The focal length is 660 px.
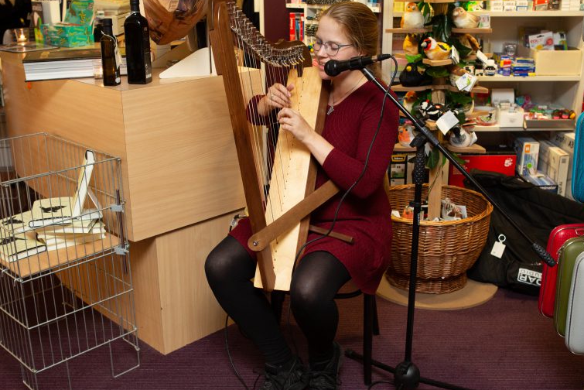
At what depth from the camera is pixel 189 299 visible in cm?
246

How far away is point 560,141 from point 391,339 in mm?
1859

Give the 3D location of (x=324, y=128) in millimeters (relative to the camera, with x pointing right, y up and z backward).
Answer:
(105, 214, -2136)

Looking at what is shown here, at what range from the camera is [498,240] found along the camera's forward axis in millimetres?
2989

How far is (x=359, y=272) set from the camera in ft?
6.72

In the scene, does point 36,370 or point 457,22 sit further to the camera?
point 457,22

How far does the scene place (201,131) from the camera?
2.28m

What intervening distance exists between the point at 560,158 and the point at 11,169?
283 cm

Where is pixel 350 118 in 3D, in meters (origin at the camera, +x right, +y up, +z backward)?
(0.18, 0.24, -2.10)

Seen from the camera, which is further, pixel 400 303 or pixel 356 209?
pixel 400 303

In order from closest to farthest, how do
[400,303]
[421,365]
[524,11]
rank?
1. [421,365]
2. [400,303]
3. [524,11]

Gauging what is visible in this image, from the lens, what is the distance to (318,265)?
6.53 ft

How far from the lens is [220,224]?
8.17 feet

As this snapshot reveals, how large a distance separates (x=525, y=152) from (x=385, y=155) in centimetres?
200

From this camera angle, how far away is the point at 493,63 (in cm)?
307

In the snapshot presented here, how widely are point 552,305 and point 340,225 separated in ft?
2.30

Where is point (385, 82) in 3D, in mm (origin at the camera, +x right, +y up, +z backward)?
(313, 377, -2204)

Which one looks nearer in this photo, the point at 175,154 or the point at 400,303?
the point at 175,154

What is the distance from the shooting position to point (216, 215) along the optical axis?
2.44m

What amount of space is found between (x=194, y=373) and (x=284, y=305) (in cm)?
58

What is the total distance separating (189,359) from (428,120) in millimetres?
1351

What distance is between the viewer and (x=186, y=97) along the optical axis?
2.21 meters

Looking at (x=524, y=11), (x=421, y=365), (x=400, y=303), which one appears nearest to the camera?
(x=421, y=365)
